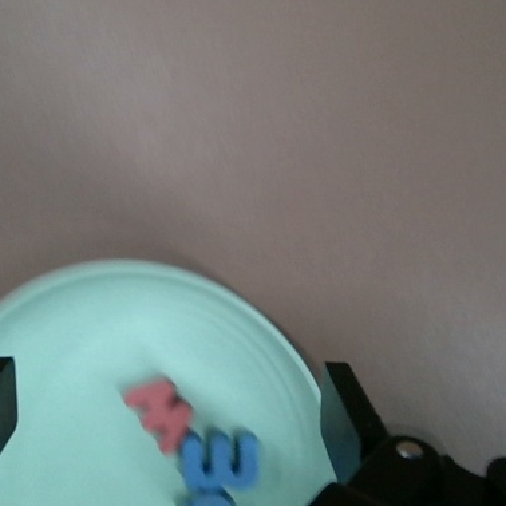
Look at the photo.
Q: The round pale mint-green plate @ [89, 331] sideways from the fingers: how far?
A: It's 0.047 m left.
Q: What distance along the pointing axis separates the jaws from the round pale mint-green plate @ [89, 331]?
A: Close to 0.097 m.
